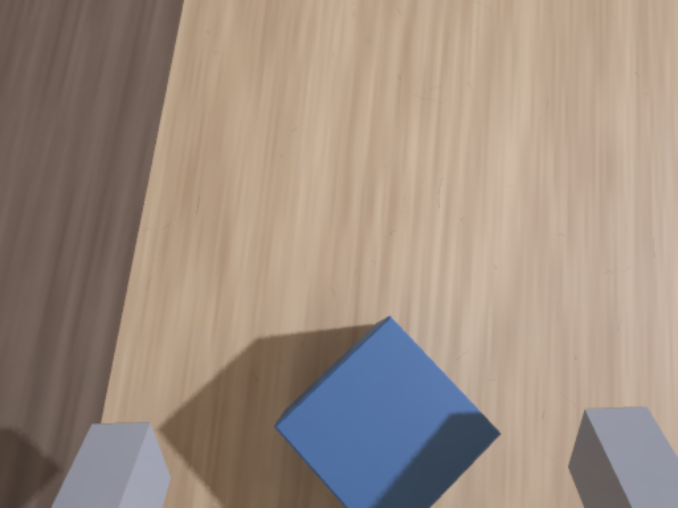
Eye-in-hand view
[request] Looking at this photo, what's the depth of the cube near (386, 425)? Answer in millimeters. Digits only.
[reply] 137
[request] Looking at this photo, what's the depth of pixel (322, 423)? Answer in millimeters. Digits only.
[reply] 136
[request] Looking at this photo, what's the depth of pixel (135, 50)? Answer in millimeters. Digits only.
[reply] 197
